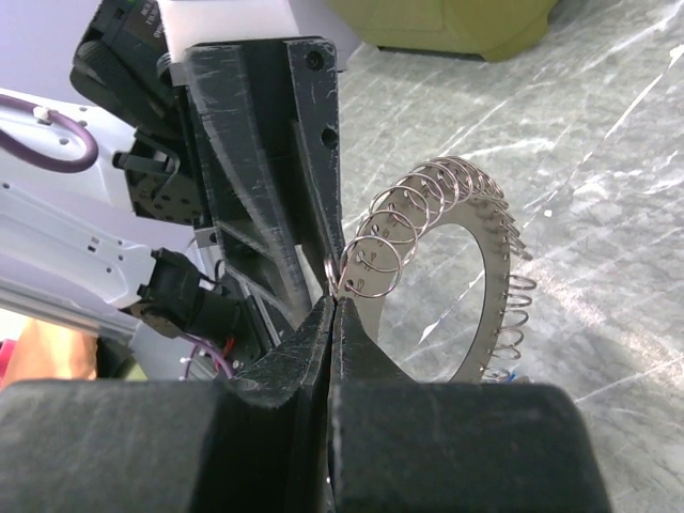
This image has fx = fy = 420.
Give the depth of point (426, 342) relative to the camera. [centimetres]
36.6 cm, roughly.
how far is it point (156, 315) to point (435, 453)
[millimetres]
roughly 506 mm
